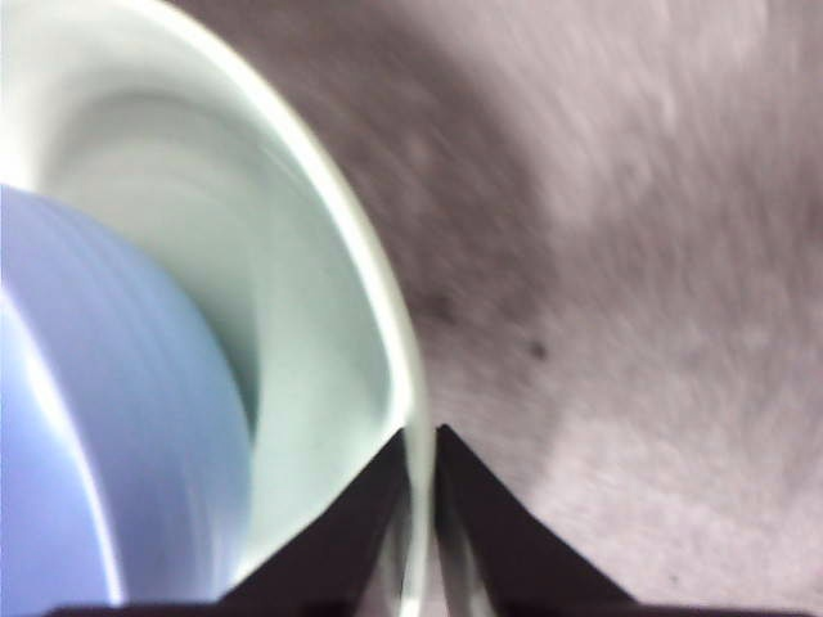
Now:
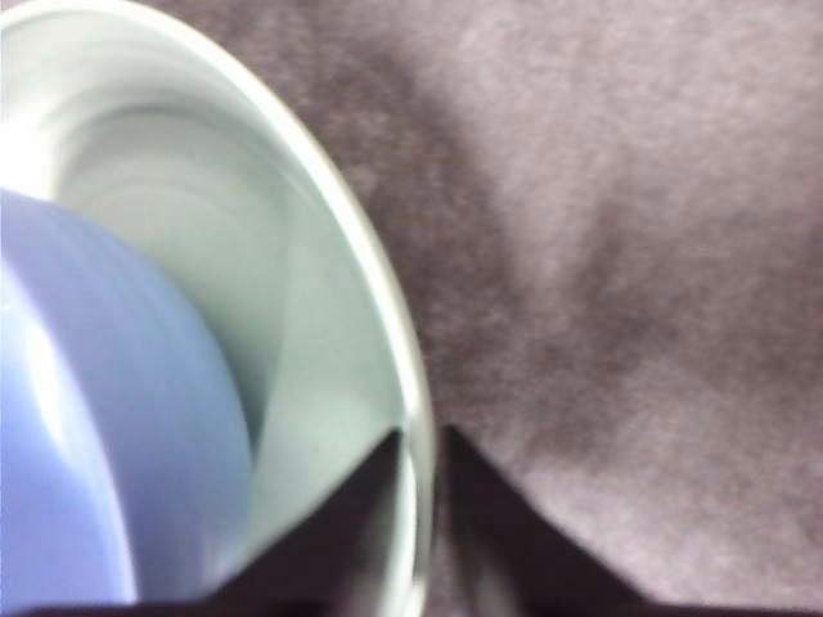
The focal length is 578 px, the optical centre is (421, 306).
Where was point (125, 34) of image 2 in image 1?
out of view
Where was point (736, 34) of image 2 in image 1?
out of view
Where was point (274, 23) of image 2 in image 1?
out of view
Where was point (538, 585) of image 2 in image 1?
on the gripper
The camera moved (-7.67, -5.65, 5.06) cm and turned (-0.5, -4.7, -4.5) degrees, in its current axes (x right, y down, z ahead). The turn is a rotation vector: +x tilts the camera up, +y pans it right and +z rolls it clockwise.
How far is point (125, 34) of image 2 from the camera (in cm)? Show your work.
In image 1: out of view, so can't triangulate
Depth: about 12.1 cm
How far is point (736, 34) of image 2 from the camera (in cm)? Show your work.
In image 1: out of view, so can't triangulate
Depth: about 9.1 cm
